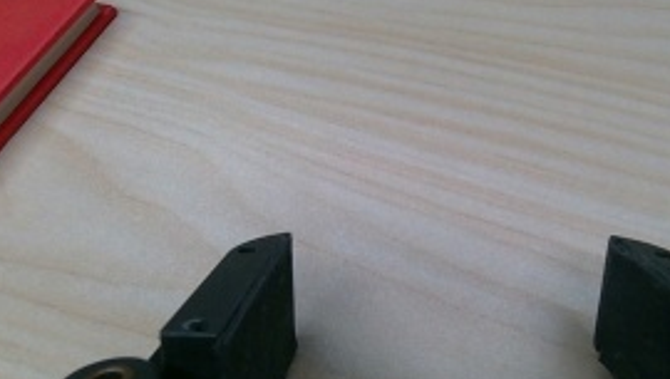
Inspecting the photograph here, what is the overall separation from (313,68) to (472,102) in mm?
44

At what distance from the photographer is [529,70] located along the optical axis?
145 mm

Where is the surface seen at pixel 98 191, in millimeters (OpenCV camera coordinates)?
(-55, 1, 132)

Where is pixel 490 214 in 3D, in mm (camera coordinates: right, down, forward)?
(35, 6, 119)

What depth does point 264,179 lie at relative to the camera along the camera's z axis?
130mm

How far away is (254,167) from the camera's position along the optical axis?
13.3cm

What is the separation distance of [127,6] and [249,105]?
0.059 m

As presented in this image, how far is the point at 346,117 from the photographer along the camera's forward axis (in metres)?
0.140

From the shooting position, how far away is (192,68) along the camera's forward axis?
155mm

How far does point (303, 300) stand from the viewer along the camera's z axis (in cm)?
11.1

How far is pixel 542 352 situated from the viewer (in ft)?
0.325

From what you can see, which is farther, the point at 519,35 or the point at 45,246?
the point at 519,35

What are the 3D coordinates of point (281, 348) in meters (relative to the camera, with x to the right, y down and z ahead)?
(-0.008, 0.025, 0.084)

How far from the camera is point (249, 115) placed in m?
0.143

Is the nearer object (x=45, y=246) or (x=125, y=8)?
(x=45, y=246)

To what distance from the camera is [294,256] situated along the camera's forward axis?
0.119 m

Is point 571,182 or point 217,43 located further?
point 217,43

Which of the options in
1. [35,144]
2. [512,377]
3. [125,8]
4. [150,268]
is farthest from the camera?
[125,8]

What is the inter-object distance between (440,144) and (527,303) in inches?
1.78

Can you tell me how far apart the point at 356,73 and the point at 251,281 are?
0.087 m

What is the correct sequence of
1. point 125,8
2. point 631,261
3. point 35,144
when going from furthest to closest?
point 125,8, point 35,144, point 631,261

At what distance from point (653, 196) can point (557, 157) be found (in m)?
0.024

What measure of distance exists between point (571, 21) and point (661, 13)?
0.027 m
